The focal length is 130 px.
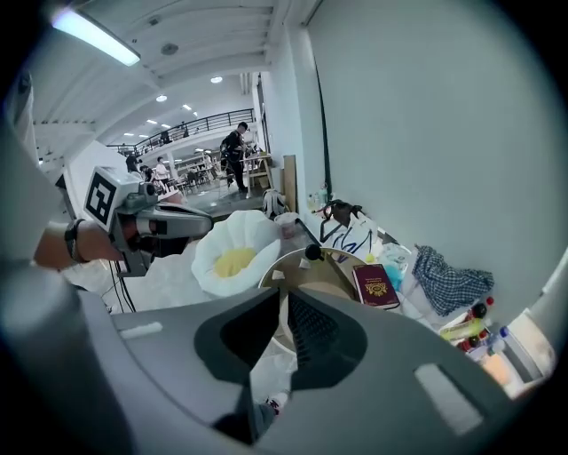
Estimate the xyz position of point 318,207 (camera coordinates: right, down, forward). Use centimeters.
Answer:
(37.9, -17.4, 145.9)

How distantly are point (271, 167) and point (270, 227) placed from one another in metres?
1.883

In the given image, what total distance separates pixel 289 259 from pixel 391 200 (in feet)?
2.357

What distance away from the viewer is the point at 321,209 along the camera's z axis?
54.41 inches

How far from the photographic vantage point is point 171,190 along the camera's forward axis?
2.119 metres

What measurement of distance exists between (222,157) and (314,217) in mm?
2554

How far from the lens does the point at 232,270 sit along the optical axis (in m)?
1.049

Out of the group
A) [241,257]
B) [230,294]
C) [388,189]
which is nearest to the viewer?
[388,189]

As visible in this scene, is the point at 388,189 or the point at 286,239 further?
the point at 286,239

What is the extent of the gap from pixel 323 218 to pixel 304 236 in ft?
1.647

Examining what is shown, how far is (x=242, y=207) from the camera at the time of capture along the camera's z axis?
2.343 m

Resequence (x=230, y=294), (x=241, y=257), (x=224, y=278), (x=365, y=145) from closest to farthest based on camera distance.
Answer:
(x=365, y=145) → (x=230, y=294) → (x=224, y=278) → (x=241, y=257)

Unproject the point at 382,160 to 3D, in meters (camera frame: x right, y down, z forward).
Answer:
(0.599, -0.383, 0.671)

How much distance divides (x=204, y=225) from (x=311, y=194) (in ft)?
4.620

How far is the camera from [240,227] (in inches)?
52.77

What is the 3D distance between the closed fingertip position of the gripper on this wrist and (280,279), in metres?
0.603

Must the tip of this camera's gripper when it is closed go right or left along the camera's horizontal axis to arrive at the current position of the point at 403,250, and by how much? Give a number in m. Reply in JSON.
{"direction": "right", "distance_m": 0.680}

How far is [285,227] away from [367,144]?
1207mm

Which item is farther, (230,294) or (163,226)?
(230,294)

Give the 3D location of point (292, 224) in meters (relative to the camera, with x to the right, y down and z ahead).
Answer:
(0.106, 0.016, 1.674)

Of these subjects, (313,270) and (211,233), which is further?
(211,233)

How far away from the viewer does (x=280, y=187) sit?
2.566 metres

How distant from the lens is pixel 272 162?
2903 millimetres

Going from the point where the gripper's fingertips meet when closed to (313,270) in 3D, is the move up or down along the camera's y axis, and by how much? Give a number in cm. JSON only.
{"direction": "down", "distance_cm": 22.7}

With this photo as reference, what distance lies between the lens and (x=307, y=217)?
1623 millimetres

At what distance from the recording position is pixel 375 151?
696 millimetres

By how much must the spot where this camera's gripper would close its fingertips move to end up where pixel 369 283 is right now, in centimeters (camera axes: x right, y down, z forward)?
(38.1, 21.3, 39.4)
